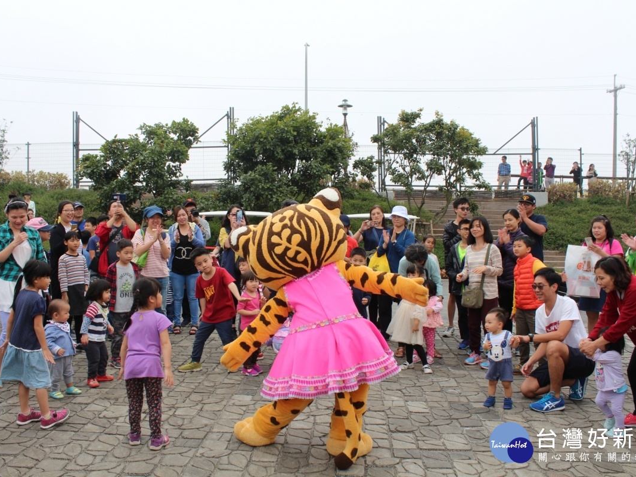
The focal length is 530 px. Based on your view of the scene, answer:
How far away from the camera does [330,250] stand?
421cm

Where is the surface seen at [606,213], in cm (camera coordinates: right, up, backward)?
(1025, 90, -1883)

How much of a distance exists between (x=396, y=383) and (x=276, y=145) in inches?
388

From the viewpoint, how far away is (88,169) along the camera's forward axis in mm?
13827

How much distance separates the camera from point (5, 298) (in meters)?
5.96

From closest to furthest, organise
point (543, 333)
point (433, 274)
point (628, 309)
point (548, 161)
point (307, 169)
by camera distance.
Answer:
point (628, 309) → point (543, 333) → point (433, 274) → point (307, 169) → point (548, 161)

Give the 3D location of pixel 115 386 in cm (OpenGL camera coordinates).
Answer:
(-226, -165, -585)

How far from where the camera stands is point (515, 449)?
14.1ft

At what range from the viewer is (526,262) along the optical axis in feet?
21.3

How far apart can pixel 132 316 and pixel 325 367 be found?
1.80 metres

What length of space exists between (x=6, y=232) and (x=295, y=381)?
165 inches

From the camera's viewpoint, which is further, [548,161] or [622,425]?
[548,161]

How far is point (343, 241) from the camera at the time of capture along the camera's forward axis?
4307mm

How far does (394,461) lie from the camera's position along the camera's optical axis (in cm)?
416

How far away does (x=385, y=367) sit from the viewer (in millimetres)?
3917

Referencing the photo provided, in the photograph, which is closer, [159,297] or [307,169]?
[159,297]

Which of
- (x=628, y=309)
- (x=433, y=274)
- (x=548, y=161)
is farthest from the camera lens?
(x=548, y=161)

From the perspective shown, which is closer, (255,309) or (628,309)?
(628,309)

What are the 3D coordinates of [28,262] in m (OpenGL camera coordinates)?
(-2.76, -0.22, -5.00)

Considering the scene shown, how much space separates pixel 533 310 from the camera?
21.0 ft

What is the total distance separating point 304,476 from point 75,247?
4347mm

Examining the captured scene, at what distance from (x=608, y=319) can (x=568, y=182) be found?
55.9 ft

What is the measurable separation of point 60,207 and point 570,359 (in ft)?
22.1
